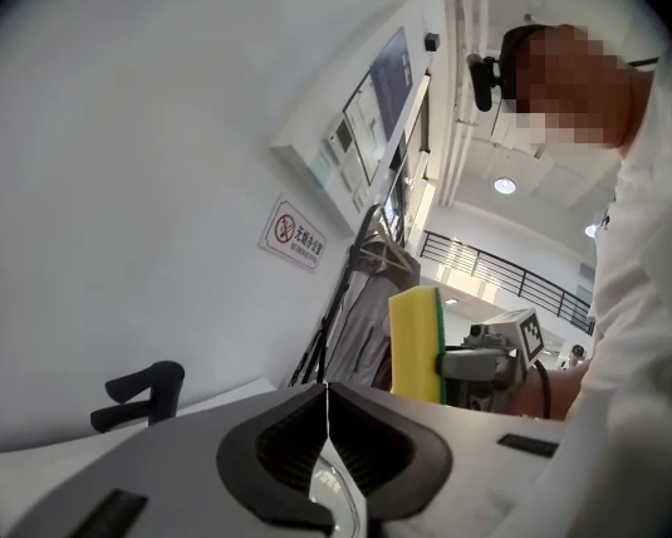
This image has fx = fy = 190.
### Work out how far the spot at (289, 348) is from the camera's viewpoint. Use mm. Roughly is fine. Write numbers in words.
five hundred eighty-one millimetres

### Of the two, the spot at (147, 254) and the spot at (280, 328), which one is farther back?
the spot at (280, 328)

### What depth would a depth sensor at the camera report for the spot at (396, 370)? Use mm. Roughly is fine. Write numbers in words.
two hundred ten millimetres

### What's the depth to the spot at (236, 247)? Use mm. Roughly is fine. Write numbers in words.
three hundred sixteen millimetres

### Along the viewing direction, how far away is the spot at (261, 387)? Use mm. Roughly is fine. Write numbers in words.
four hundred forty-four millimetres

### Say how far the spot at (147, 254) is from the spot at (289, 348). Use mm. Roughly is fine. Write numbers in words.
five hundred three millimetres

